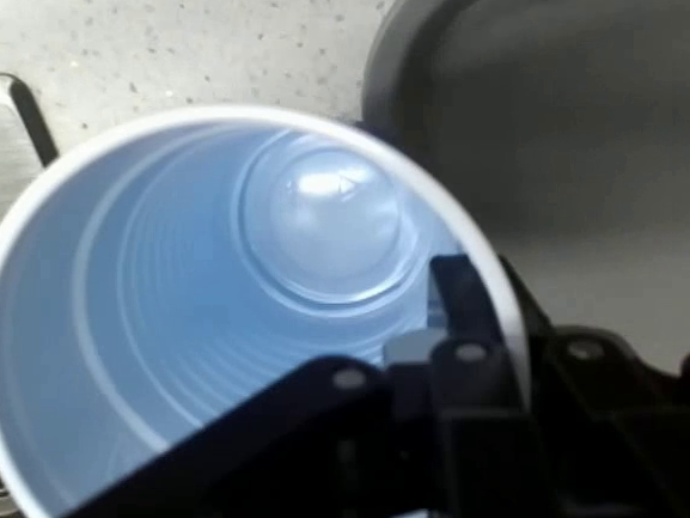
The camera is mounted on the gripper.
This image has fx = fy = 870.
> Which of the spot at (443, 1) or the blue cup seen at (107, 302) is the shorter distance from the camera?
I'd say the blue cup seen at (107, 302).
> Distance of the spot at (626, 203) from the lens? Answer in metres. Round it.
It's 0.31 metres away.
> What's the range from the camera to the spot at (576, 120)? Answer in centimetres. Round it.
I'd estimate 29 centimetres.
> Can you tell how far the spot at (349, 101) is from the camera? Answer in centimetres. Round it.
Somewhere near 30 centimetres.
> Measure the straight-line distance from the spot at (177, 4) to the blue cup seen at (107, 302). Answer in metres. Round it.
Around 0.13 metres.
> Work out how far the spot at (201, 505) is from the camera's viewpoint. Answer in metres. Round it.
Somewhere near 0.10 metres.
